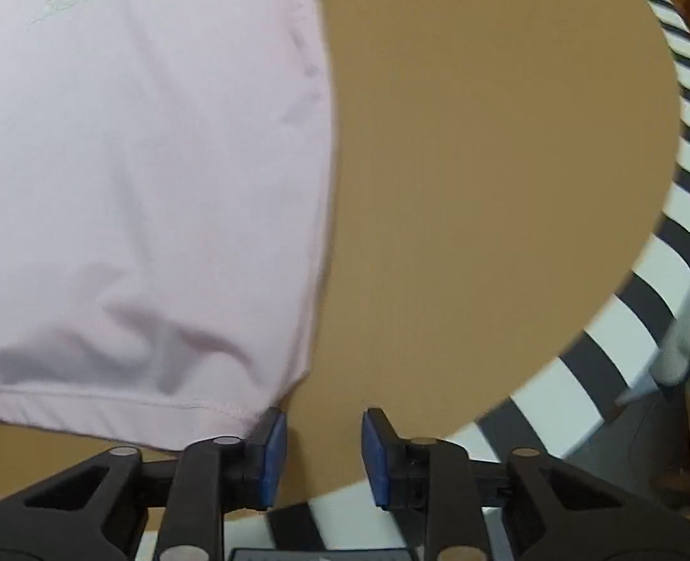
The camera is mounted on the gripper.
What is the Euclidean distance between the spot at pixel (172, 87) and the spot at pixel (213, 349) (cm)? 17.2 centimeters.
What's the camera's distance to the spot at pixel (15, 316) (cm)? 20.4 centimeters.
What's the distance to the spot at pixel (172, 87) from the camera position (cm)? 26.1 centimeters.
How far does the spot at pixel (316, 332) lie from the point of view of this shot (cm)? 19.6 centimeters.
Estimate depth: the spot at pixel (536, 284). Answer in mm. 203 millimeters.
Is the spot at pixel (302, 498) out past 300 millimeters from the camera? No.
